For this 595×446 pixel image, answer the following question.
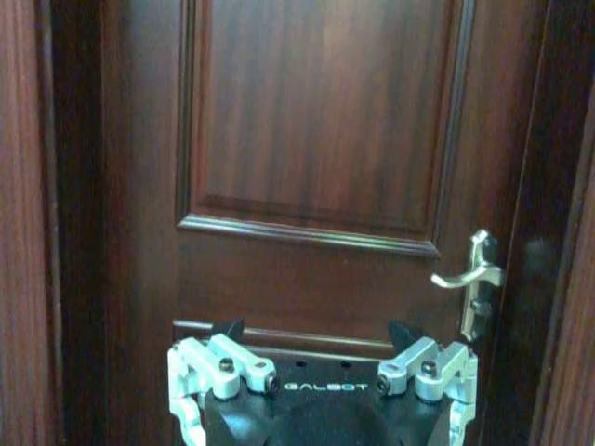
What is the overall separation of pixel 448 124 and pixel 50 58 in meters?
0.555

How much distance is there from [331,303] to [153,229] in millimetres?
306

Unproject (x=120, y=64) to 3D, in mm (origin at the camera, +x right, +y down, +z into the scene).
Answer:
(-274, -184, 462)

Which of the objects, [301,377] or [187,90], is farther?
[187,90]

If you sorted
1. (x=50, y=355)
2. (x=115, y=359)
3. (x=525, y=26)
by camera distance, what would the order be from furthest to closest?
(x=115, y=359)
(x=525, y=26)
(x=50, y=355)

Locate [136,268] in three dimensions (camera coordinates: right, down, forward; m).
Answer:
(-0.270, 0.054, 0.500)

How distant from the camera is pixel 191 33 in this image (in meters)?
0.462

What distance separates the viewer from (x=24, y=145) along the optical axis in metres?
0.377

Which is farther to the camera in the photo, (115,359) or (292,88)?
(115,359)

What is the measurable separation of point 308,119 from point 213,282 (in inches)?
9.97

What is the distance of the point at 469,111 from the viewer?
477 millimetres

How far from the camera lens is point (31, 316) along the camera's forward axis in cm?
40.0

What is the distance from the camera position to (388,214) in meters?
0.495

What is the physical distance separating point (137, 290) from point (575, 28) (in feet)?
2.336

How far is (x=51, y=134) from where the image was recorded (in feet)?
1.266

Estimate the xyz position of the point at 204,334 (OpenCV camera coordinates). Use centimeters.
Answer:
(-16.1, 13.8, 51.2)

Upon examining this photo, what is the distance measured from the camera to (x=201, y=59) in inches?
18.37

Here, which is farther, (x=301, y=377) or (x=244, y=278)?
(x=244, y=278)

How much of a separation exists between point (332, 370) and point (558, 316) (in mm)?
434

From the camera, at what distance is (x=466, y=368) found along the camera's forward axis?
0.145 m

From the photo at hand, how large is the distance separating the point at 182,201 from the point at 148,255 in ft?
0.296

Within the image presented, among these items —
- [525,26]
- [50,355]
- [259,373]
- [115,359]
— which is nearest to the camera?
[259,373]

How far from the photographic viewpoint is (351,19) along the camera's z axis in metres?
0.463
